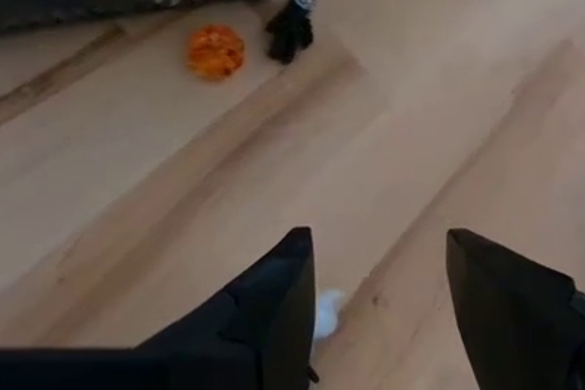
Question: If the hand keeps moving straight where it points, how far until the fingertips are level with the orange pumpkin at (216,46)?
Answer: 0.106 m

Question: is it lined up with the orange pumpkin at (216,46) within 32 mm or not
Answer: no

